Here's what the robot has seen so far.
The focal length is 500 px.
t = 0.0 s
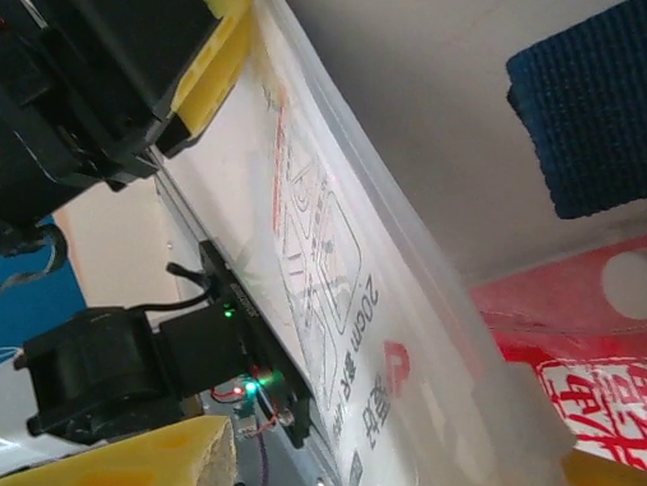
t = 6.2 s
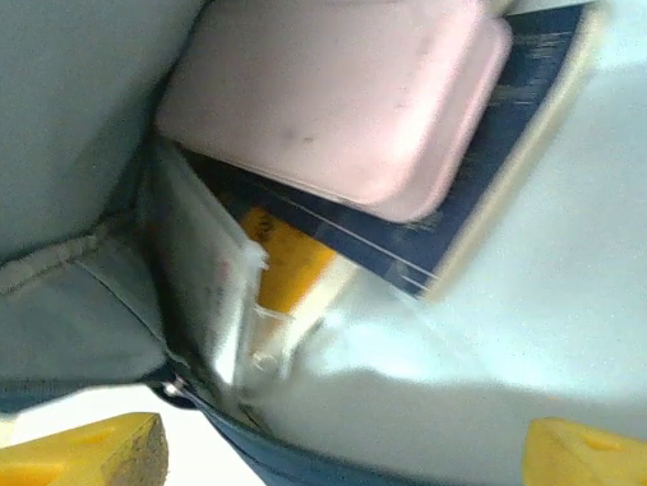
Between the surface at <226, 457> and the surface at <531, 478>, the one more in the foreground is the surface at <531, 478>.
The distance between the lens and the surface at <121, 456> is 3 inches.
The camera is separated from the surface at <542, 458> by 3 inches.
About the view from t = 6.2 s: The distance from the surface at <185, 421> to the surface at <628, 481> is 13 inches.
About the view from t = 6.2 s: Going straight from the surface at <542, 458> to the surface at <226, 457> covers 11 inches.
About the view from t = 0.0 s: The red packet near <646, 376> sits 4 inches from the camera.
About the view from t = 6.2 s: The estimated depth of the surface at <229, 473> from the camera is 12 inches.
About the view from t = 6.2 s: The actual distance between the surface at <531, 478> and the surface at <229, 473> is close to 10 inches.
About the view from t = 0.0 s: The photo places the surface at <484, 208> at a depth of 5 inches.
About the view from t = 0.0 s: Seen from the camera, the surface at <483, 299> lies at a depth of 5 inches.
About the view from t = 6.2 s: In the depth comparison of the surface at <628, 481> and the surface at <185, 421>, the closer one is the surface at <628, 481>.
